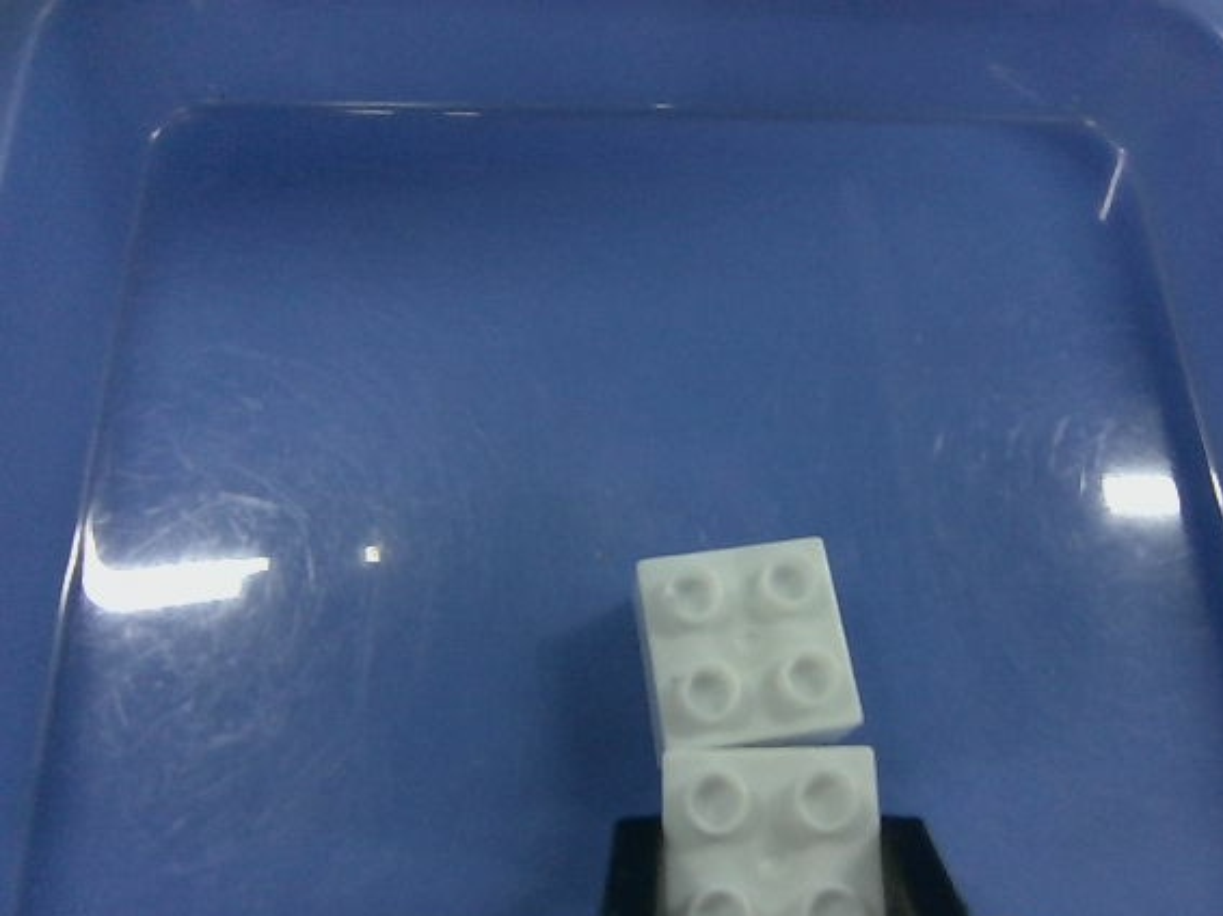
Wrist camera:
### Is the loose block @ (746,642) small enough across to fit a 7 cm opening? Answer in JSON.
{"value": true}

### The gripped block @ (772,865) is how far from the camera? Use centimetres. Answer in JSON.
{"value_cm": 14.3}

